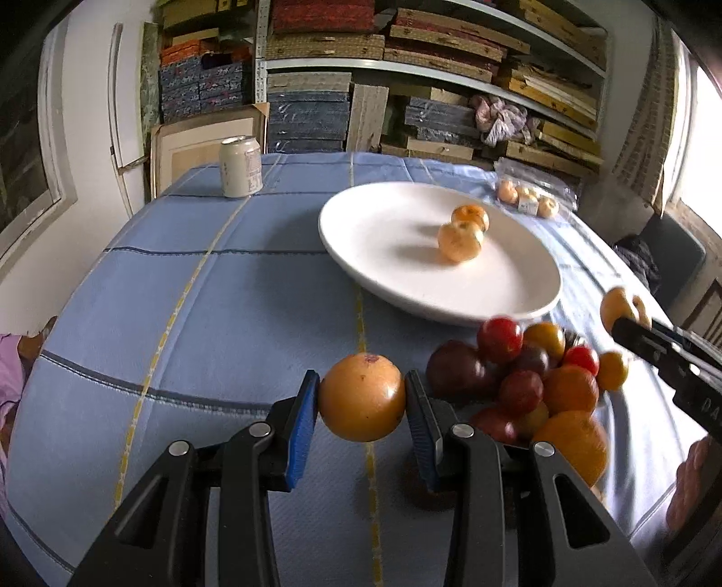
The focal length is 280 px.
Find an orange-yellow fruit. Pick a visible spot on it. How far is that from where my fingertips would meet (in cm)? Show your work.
Where the fingertips would meet: at (362, 379), depth: about 13.1 cm
Orange-yellow fruit: at (362, 396), depth: about 10.3 cm
Forward = object depth - fingertip depth = 10.3 - 13.1 = -2.8 cm
Right of the fingertips: about 0.0 cm
Down from the fingertips: about -0.1 cm
Distance = sqrt(forward^2 + right^2 + down^2) = sqrt((-2.8)^2 + 0.0^2 + (-0.1)^2) = 2.8 cm
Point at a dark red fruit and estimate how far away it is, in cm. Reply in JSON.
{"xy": [522, 388], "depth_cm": 13.0}
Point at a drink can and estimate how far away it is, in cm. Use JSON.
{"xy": [242, 180], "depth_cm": 34.5}
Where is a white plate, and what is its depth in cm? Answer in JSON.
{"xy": [377, 229], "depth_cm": 29.9}
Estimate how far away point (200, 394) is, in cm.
15.4
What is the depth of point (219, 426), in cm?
14.1
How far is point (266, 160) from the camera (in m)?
0.511
